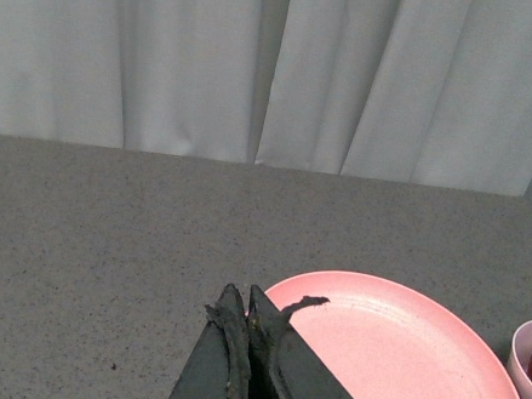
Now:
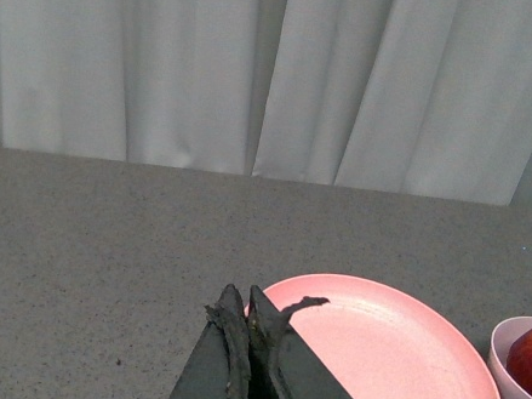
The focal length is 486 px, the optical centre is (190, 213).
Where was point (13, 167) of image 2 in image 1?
[5, 155]
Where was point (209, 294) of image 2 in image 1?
[209, 291]
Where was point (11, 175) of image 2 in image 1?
[2, 163]
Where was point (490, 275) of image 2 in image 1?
[505, 271]
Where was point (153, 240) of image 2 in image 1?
[151, 233]
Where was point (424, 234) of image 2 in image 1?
[436, 227]
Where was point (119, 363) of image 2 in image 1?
[114, 367]
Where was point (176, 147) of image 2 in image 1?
[175, 134]
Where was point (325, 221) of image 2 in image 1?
[331, 213]
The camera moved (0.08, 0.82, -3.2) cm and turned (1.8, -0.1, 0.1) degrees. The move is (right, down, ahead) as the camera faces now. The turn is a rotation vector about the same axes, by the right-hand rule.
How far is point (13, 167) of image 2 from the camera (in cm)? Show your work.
Match in image 1: (5, 155)
Lens distortion: small
With the camera's turn undone = (5, 155) rotated by (-1.8, 0.1, -0.1) degrees = (6, 171)
Shift in x = 6 − 13 = -7 px, too small to triangulate
Depth by eye ≈ 73.3 cm
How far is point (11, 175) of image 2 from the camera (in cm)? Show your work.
Match in image 1: (2, 163)
Lens distortion: small
With the camera's turn undone = (2, 163) rotated by (-1.8, 0.1, -0.1) degrees = (3, 179)
Shift in x = 3 − 11 = -8 px, too small to triangulate
Depth by eye ≈ 71.5 cm
